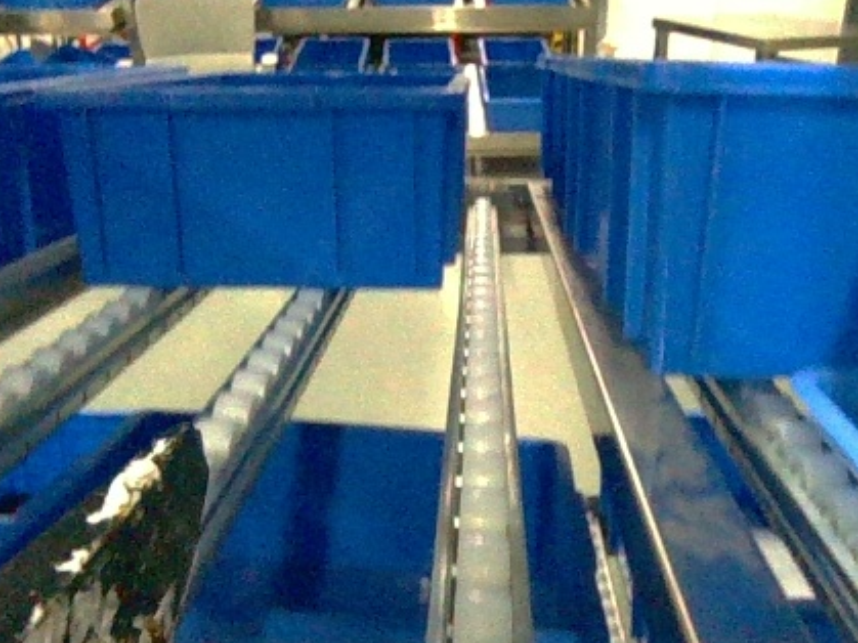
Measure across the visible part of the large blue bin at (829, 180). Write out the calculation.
Physical span ≈ 16.2 cm
Edge pixels: (825, 364), (833, 67)
Span in pixels = √((833 - 825)² + (364 - 67)²) = 297 px
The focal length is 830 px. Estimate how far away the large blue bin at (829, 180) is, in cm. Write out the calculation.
Distance = focal length × physical span / span in pixels = 830 × 16.2 / 297 = 45.3 cm
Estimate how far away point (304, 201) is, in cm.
68.7
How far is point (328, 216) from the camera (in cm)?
69.0
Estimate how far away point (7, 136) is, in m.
0.683
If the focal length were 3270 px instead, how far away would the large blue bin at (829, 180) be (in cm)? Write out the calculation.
Distance = focal length × physical span / span in pixels = 3270 × 16.2 / 297 = 178.4 cm
